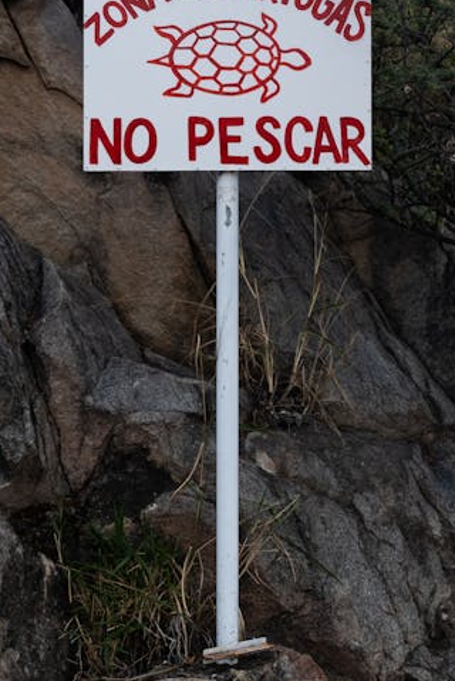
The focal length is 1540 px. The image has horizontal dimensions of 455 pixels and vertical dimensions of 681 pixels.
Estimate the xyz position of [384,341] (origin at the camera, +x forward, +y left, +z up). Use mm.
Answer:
(6047, -615, -5)

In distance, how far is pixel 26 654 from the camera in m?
4.46

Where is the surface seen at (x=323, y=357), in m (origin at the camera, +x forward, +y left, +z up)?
(5.74, -0.36, -0.06)

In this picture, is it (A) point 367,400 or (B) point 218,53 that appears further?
(A) point 367,400

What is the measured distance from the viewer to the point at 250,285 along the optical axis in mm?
5710

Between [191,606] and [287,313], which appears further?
[287,313]

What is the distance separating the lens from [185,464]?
5092 mm

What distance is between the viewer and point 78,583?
15.7ft

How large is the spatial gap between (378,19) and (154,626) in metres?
2.61

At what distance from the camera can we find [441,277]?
20.7ft

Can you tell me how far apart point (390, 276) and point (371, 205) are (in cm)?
33

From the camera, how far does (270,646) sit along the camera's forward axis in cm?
475

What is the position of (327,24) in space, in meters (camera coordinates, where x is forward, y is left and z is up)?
(4.91, -0.32, 1.01)

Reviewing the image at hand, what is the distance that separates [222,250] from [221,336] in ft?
0.91

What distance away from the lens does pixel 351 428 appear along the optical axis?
221 inches

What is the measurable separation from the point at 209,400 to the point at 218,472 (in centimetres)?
74

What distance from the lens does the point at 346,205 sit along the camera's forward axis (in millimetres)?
6300

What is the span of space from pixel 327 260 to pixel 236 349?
153cm

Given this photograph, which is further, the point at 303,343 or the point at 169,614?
the point at 303,343

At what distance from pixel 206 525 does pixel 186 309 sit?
108 cm

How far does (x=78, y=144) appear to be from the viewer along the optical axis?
582 cm
